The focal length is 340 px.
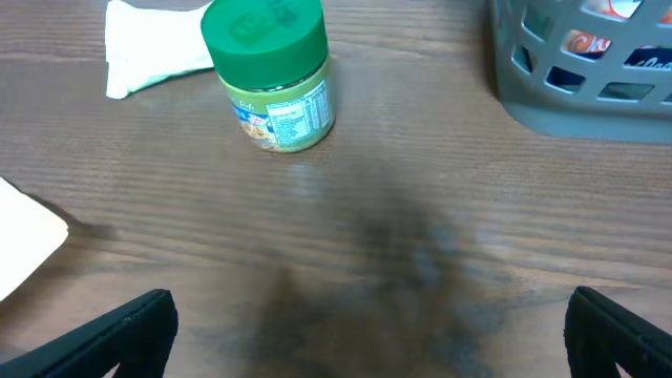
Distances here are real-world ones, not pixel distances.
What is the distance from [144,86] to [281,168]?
14.9cm

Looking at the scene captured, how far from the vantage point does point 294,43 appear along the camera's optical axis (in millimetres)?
171

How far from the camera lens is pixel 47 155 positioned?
25.0 centimetres

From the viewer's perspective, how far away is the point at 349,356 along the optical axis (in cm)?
16.8

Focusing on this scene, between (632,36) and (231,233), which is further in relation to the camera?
(231,233)

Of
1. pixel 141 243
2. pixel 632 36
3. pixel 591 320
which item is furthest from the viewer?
pixel 141 243

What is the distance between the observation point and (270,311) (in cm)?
18.3

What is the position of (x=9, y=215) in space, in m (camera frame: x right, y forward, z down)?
(-0.212, 0.218, 0.017)

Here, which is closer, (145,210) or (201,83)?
(145,210)

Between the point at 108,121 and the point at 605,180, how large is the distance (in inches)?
13.90

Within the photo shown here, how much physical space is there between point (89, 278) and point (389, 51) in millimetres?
266

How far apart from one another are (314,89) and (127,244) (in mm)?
148

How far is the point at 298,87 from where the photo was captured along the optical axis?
191 mm

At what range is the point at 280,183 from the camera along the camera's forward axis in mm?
224

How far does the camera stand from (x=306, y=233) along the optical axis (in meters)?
0.20

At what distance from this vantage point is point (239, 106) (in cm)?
20.4

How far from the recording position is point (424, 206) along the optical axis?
0.684ft

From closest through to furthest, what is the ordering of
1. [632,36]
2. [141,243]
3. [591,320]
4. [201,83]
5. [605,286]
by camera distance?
[591,320] < [632,36] < [605,286] < [141,243] < [201,83]

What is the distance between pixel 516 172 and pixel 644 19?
98mm

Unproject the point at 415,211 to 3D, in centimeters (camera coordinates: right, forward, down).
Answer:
(4.7, 20.7, 1.3)

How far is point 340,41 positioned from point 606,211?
0.761ft

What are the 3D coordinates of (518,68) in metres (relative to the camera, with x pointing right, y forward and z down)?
(0.105, 0.198, -0.071)

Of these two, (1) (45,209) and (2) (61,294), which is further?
(1) (45,209)
